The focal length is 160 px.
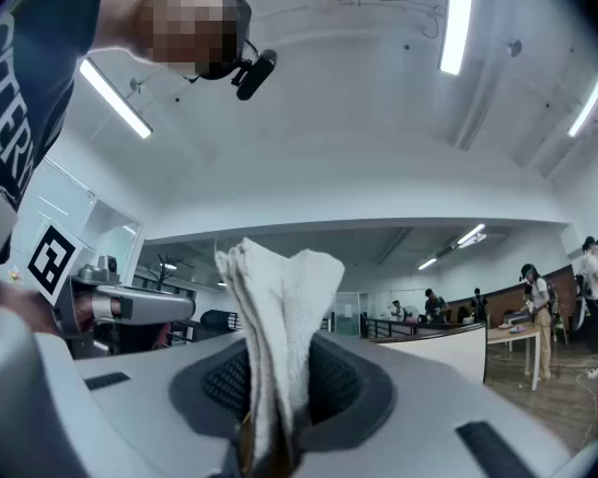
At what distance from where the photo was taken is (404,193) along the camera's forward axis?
1605mm

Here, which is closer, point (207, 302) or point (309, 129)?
point (309, 129)

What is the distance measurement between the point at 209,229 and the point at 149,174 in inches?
65.81

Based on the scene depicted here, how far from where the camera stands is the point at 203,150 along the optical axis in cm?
222.9

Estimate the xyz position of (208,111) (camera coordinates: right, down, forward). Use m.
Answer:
(-1.193, -1.763, 1.743)

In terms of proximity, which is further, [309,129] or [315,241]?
[315,241]

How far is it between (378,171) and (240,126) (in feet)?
6.294

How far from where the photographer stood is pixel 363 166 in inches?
72.60

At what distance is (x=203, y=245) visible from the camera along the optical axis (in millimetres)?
3530

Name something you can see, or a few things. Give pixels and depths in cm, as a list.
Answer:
- cloth (276, 326): 8.5 cm

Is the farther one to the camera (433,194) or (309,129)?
(309,129)

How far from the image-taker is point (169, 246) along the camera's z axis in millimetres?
3149

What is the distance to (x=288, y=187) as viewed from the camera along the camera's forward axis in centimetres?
189.4

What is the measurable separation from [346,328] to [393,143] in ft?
16.200

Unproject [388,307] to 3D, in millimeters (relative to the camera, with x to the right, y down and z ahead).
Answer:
(2554, 1931, 4205)

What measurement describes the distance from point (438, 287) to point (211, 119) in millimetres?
6434

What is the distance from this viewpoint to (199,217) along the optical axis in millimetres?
1968

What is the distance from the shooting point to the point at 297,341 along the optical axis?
8.4 cm
